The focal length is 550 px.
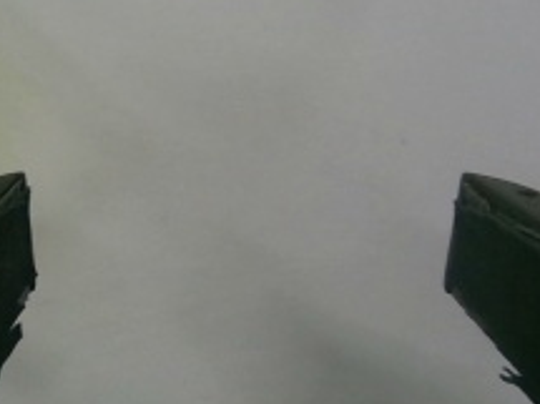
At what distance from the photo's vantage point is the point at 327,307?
0.474 ft

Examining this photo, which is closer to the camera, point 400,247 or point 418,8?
point 400,247

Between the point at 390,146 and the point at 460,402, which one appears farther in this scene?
the point at 390,146

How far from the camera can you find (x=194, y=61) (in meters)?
0.183

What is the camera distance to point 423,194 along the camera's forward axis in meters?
0.162

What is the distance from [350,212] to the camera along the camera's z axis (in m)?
0.158

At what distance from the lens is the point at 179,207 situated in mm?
156

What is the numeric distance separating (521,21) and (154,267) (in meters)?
0.152

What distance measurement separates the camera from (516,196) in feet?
0.290

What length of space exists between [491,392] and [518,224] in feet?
0.230

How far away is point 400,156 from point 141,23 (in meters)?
0.101

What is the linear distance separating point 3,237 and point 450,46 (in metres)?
0.162

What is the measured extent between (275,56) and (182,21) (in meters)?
0.038

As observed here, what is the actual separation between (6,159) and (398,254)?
0.389ft

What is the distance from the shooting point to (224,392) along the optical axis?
0.132 meters

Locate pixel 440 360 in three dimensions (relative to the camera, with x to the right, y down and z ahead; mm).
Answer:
(40, 38, 140)

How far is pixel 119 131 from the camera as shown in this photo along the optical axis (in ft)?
0.549

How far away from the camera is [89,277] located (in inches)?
5.66

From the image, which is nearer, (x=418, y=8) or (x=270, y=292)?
(x=270, y=292)

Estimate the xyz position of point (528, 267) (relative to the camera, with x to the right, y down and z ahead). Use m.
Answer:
(0.034, 0.009, 0.079)

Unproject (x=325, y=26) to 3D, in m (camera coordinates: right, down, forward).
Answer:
(0.019, -0.062, 0.194)
